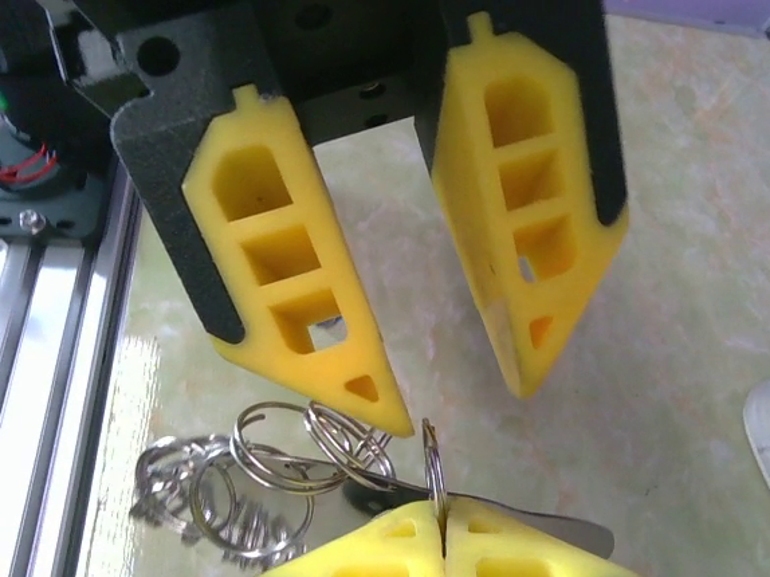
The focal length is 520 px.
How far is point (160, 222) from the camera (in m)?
0.080
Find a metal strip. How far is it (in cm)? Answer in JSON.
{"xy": [51, 566], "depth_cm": 26.2}
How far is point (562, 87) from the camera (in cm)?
8.5
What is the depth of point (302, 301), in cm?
8.9
